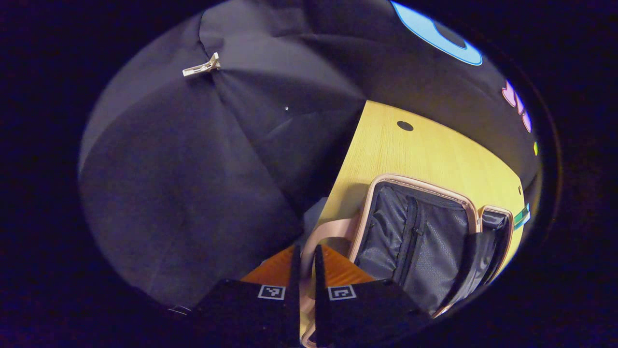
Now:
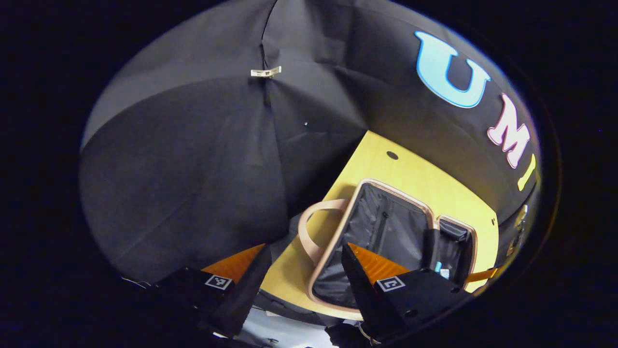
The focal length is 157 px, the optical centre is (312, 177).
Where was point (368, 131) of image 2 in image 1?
[367, 101]
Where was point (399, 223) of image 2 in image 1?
[433, 231]
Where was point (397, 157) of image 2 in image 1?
[411, 128]
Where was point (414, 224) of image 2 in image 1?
[452, 227]
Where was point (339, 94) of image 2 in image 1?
[316, 64]
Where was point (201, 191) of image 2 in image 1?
[190, 218]
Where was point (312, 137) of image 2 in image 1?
[300, 122]
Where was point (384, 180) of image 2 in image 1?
[404, 168]
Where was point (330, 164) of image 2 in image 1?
[333, 148]
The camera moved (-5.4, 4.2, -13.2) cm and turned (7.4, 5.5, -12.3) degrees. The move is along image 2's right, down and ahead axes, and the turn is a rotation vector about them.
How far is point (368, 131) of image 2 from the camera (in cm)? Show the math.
In image 1: (367, 101)
Lens distortion: too large to triangulate
Depth ≈ 71.4 cm
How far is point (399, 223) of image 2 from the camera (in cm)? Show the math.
In image 1: (433, 231)
Lens distortion: too large to triangulate
Depth ≈ 29.8 cm
